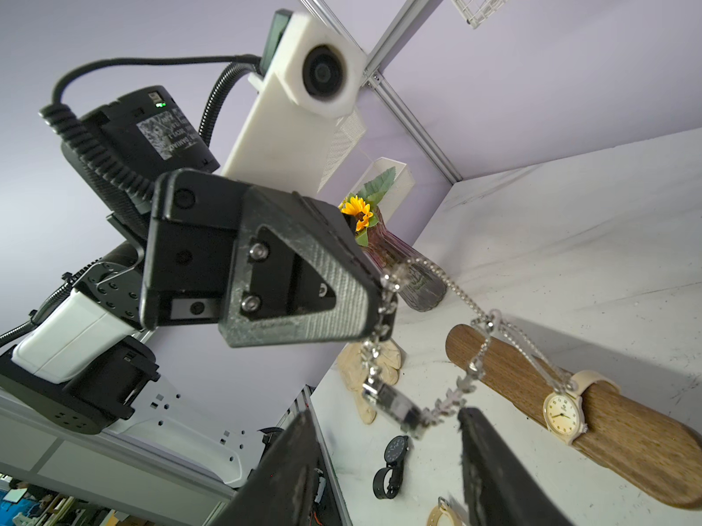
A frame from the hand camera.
**If the photo were mistakenly rotated 180 degrees and then flipped left-to-right, which side of centre would the cream-faced watch near (564, 404) be on, right or left?
(a) right
(b) left**
(a) right

**If this picture were rotated 180 degrees, would the cream-faced watch near (564, 404) end up to the left or right of the black watch near (397, 448)?
(a) right
(b) left**
(b) left

**If you moved straight from the lens to each object at the same pace, which trip, to the cream-faced watch near (564, 404) or the black watch near (397, 448), would be slower?
(a) the black watch
(b) the cream-faced watch**
(a) the black watch

**Would a depth camera at this viewpoint give the cream-faced watch near (564, 404) a greater depth reading than the black watch near (397, 448)?
(a) no
(b) yes**
(a) no

